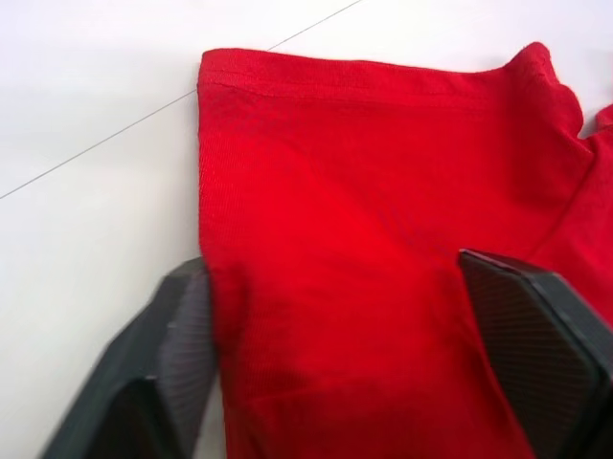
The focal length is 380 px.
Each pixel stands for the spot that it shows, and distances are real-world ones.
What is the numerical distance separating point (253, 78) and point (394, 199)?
59mm

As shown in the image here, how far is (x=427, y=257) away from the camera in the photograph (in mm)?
106

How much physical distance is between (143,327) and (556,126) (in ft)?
0.464

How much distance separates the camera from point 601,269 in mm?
111

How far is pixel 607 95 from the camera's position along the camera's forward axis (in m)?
0.160

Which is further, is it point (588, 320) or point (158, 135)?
point (158, 135)

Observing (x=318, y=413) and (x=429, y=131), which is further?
(x=429, y=131)

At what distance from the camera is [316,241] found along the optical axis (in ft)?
0.326

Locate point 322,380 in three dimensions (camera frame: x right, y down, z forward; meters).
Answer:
(0.003, 0.030, 0.075)

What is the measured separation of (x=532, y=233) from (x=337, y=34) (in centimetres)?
10.7

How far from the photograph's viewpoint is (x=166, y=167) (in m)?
0.115

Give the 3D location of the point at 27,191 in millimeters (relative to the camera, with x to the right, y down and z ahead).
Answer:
(-80, -11, 107)

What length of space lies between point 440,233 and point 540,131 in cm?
6.0

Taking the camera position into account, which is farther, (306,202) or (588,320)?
(306,202)

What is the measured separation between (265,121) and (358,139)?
3.1 cm

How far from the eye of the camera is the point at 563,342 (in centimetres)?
6.1

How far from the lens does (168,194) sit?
0.110m

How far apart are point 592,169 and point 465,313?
75mm

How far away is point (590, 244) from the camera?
0.374 feet

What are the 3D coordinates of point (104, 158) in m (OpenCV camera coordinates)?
(-0.061, -0.021, 0.114)

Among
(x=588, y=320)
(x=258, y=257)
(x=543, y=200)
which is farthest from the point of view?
(x=543, y=200)

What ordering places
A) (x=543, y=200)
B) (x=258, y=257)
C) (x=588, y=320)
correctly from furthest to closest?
(x=543, y=200), (x=258, y=257), (x=588, y=320)

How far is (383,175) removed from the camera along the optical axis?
0.388 ft
